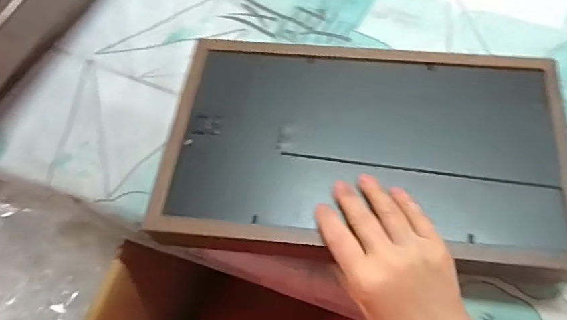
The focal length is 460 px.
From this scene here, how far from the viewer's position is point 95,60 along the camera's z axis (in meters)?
0.512

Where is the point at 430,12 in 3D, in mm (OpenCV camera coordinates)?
(168, -169, 506)

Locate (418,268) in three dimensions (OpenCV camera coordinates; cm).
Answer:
(9.5, 7.6, 31.7)

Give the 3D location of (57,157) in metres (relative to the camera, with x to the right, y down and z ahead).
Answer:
(-0.228, -0.003, 0.478)

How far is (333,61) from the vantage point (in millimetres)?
445

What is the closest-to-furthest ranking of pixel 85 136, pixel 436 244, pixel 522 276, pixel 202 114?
1. pixel 436 244
2. pixel 522 276
3. pixel 202 114
4. pixel 85 136

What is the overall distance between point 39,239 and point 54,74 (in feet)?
0.658

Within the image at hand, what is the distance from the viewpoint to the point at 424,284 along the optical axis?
31.5 centimetres

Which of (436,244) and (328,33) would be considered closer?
(436,244)

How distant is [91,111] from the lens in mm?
495

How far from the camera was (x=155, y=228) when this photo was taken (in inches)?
14.91

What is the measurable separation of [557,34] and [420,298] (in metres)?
0.351

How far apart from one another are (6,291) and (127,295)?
156mm

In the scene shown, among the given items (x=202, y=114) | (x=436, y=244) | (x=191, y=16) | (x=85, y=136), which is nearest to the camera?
(x=436, y=244)

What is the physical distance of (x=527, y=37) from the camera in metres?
0.478

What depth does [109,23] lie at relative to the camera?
1.796 ft

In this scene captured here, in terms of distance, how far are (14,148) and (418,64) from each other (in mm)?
416

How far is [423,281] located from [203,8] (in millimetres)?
397

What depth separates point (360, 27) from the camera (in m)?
0.502

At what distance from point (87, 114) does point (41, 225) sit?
16.6 centimetres

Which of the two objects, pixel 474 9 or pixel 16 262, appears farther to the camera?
pixel 16 262

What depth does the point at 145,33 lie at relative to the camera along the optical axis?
0.530 metres

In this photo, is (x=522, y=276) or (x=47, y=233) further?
(x=47, y=233)
